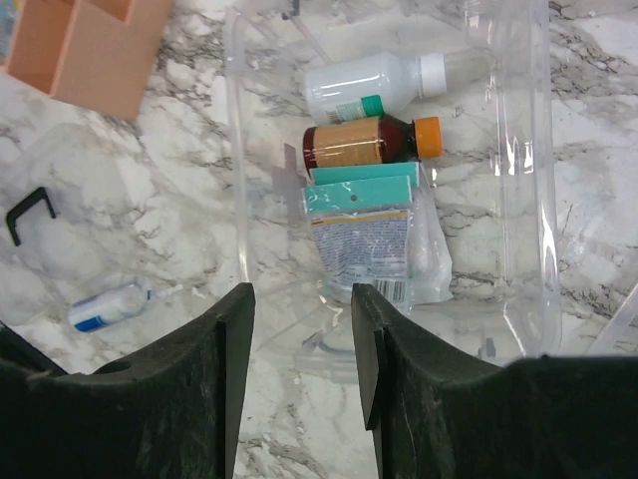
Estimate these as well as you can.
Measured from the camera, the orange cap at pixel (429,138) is 0.27 meters away.
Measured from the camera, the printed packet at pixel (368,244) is 0.28 meters away.
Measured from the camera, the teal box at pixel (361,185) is 0.28 meters away.
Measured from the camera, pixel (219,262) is 0.38 meters away.
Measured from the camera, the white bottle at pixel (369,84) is 0.27 meters away.
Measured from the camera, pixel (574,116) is 0.27 meters away.
